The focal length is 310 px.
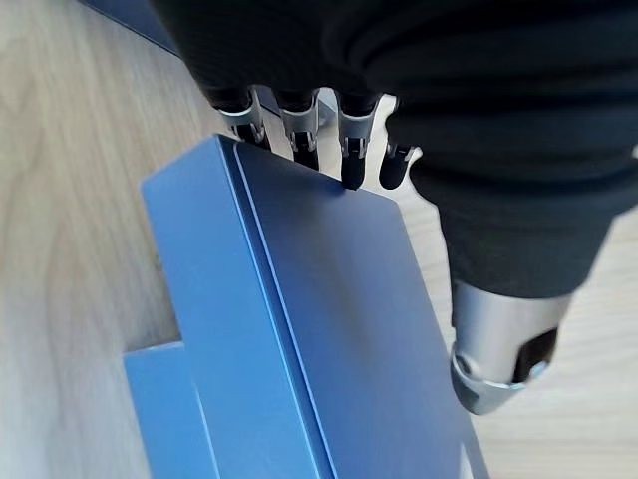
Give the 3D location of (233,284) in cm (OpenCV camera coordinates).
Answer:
(-2.7, 0.8, 9.1)

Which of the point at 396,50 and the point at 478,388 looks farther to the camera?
the point at 478,388

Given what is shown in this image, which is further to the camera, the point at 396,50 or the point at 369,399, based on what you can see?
the point at 369,399

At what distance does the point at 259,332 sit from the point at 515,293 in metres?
0.065

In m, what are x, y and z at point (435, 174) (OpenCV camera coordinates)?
(0.021, -0.016, 0.059)

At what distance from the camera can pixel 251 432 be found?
0.094 metres

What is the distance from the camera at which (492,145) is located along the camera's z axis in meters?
0.049

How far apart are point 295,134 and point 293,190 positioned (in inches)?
1.64

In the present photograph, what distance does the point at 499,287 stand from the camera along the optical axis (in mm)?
62

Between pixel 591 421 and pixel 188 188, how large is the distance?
35.5 centimetres

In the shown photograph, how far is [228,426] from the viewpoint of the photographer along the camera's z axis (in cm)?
9.8

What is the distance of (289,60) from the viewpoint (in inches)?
2.68

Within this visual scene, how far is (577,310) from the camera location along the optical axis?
0.263 meters

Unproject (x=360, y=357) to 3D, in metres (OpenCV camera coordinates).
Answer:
(0.013, 0.037, 0.115)

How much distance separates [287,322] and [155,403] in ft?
0.203

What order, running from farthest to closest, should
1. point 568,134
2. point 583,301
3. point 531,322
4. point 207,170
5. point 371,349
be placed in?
1. point 583,301
2. point 371,349
3. point 207,170
4. point 531,322
5. point 568,134

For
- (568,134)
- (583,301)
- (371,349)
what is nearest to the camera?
(568,134)

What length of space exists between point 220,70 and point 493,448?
0.356 metres

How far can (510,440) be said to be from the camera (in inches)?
11.14

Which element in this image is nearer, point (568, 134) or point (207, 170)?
point (568, 134)

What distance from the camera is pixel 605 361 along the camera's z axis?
257 millimetres

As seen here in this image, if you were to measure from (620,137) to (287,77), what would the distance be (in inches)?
2.51

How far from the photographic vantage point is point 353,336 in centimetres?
11.5
